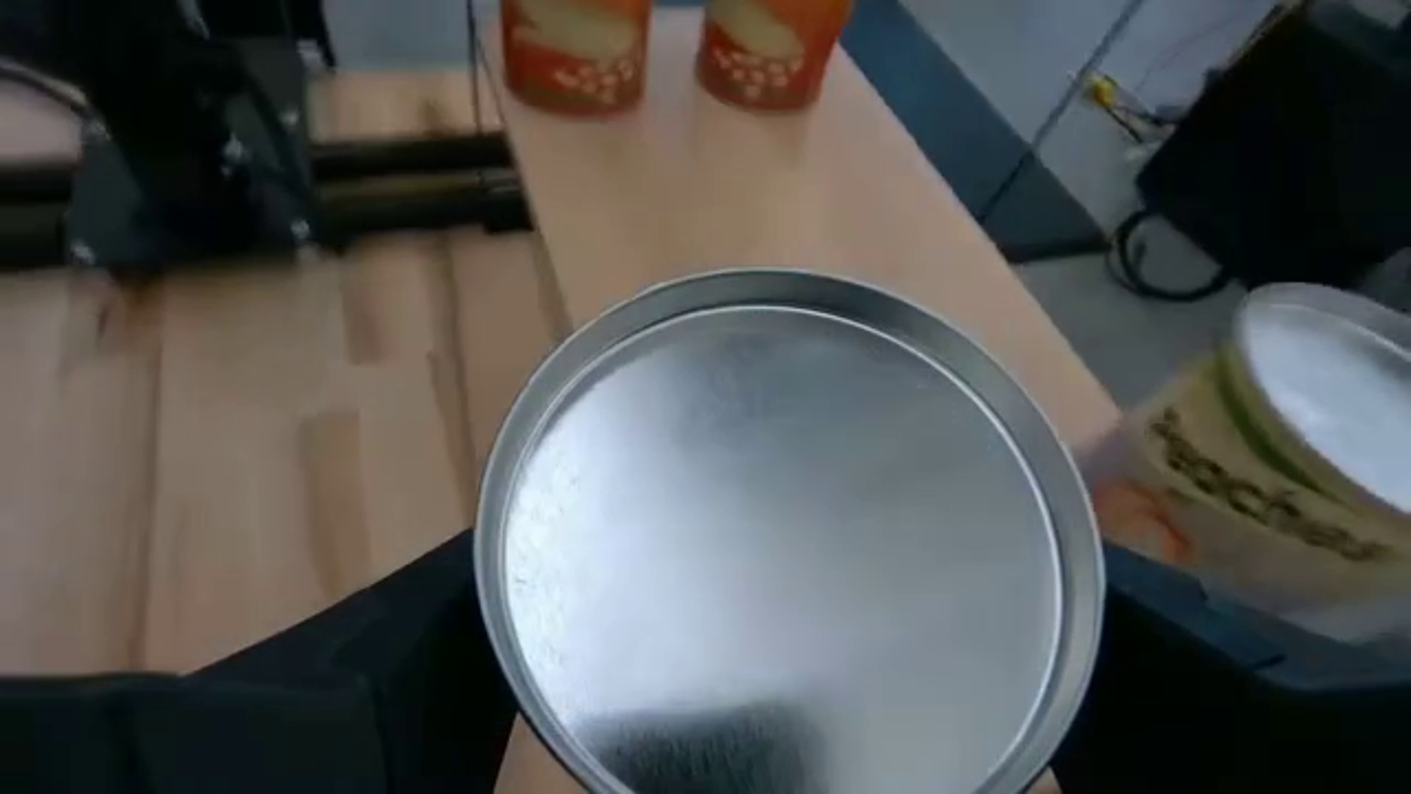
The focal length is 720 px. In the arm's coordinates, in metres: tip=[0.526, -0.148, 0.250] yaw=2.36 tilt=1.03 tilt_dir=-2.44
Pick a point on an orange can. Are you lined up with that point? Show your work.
Orange can: at (576, 40)
Going straight down, the gripper lands at: (772, 524)
Error right in the picture ≈ -0.057 m
Error up in the picture ≈ 0.241 m
Picture right, in the arm's axes = (cos(yaw), sin(yaw)) = (cos(2.36), sin(2.36)) = (-0.710, 0.704)
Picture up, in the arm's axes = (-sin(yaw), cos(yaw)) = (-0.704, -0.710)
Move = error right × picture right + error up × picture up = -0.057 × (-0.710, 0.704) + 0.241 × (-0.704, -0.710) = (-0.129, -0.211) m
Target = tip + move = (0.526, -0.148) + (-0.129, -0.211) = (0.397, -0.359) m
Distance to move = √((-0.129)² + (-0.211)²) = 0.247 m
Lined up (within 0.02 m)? 0.247 ≥ 0.02, so no
